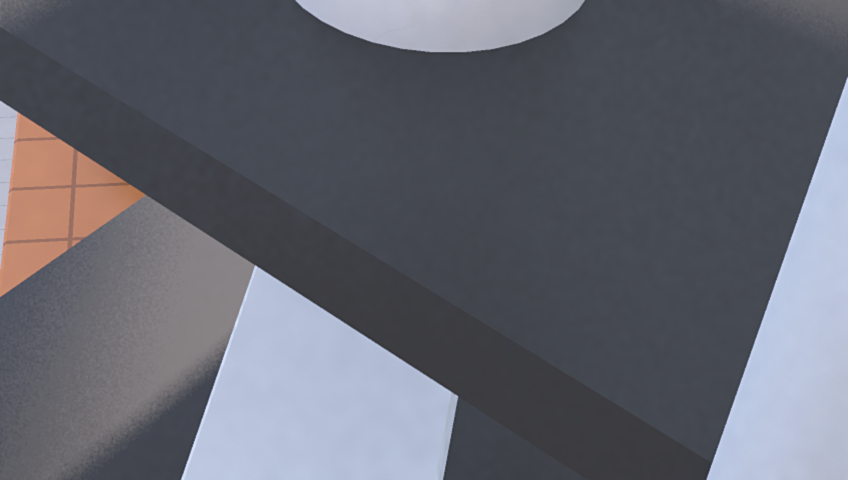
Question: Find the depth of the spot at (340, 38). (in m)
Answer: 0.225

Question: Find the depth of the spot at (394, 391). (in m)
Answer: 0.353

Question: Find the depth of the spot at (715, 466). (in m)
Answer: 0.162

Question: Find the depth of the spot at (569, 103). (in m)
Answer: 0.217

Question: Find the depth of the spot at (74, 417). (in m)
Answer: 0.379

